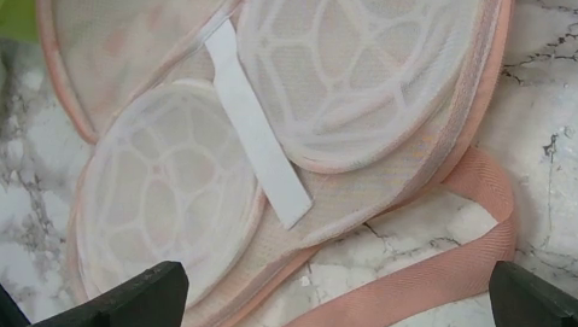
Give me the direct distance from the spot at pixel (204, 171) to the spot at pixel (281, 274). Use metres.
0.091 meters
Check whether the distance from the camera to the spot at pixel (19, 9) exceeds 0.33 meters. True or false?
true
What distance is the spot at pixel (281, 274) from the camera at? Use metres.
0.266 meters
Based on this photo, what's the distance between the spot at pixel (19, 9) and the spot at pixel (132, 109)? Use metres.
0.160 meters
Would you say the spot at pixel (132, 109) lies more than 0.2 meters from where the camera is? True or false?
true
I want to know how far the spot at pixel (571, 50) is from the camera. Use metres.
0.196 meters
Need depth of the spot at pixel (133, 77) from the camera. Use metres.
0.423 meters
